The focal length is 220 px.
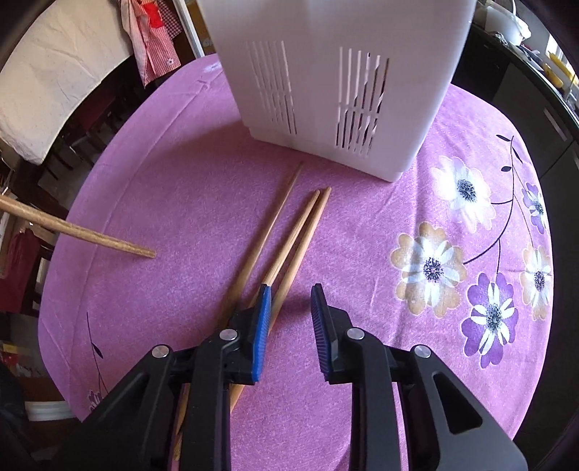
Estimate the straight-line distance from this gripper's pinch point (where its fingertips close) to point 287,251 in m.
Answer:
0.031

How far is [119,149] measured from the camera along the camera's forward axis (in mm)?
221

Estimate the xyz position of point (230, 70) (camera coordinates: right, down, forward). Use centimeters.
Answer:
(-3.8, -11.1, 11.3)

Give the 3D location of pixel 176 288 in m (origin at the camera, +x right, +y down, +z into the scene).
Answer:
(-0.080, 0.035, 0.143)

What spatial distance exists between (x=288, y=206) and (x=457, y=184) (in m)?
0.148

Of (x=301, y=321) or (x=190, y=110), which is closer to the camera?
(x=301, y=321)

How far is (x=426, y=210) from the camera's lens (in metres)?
0.140

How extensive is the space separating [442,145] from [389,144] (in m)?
0.102

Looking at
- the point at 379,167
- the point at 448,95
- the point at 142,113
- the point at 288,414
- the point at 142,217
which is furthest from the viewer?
the point at 142,113

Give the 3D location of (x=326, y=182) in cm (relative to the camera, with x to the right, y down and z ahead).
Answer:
(2.9, -4.2, 15.9)

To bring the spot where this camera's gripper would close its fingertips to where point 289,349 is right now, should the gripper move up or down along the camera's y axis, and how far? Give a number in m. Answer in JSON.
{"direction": "down", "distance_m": 0.029}

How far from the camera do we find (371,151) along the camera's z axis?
5.18 inches

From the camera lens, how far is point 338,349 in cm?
7.6

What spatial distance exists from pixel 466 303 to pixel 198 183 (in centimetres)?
22.7

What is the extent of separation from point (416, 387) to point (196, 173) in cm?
20.5

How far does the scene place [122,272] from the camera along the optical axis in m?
0.153

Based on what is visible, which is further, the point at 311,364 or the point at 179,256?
the point at 179,256

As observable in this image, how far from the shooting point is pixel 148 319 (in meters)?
0.137

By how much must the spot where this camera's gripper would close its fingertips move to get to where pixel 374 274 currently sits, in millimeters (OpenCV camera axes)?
(53, -14, 2)

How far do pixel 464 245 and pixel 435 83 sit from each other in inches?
4.60

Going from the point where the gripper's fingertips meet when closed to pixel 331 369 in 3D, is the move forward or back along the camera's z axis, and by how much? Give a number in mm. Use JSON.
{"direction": "back", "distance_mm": 62}

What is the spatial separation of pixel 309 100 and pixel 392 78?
5.5 cm

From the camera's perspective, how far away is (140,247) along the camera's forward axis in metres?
0.141

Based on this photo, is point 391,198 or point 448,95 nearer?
point 391,198

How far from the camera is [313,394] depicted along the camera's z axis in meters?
0.109

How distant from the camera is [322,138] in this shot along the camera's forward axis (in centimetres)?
14.3

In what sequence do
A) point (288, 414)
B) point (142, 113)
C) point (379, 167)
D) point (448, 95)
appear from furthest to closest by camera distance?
point (142, 113), point (448, 95), point (379, 167), point (288, 414)
